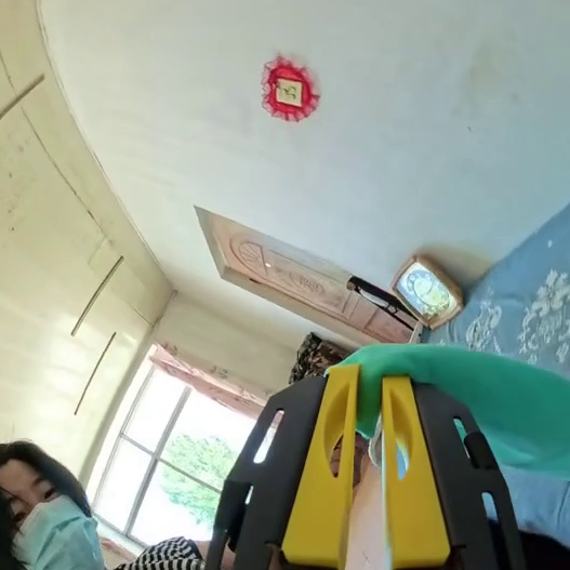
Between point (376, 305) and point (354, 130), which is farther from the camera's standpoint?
point (376, 305)

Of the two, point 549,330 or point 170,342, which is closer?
point 549,330

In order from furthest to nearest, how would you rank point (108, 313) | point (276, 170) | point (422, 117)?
point (108, 313), point (276, 170), point (422, 117)

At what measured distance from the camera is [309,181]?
1.674 metres

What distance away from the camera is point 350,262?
2.076 m

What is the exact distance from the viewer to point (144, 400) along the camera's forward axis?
408.1 centimetres

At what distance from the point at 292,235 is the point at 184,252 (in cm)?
161.5

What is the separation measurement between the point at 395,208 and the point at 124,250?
299.4 cm

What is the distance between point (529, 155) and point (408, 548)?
51.80 inches

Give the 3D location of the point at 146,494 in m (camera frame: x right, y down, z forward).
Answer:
(-2.161, 2.692, 3.437)

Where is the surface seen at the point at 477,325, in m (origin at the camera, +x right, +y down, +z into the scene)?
(0.893, 0.145, 1.221)

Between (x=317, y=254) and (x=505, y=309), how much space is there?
138.7cm

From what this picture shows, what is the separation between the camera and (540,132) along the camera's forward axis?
78.3 cm

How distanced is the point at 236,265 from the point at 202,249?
406mm

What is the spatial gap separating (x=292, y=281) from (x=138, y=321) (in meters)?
2.382

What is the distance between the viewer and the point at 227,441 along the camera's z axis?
3.699 m

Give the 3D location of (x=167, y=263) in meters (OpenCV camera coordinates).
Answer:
(-1.487, -0.326, 3.849)

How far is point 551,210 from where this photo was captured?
36.93 inches

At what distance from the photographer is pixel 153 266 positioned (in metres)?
3.878

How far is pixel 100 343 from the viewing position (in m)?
3.411

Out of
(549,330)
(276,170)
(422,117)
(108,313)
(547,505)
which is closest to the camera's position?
(547,505)

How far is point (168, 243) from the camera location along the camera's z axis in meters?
3.335

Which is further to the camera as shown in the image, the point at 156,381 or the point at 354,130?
the point at 156,381
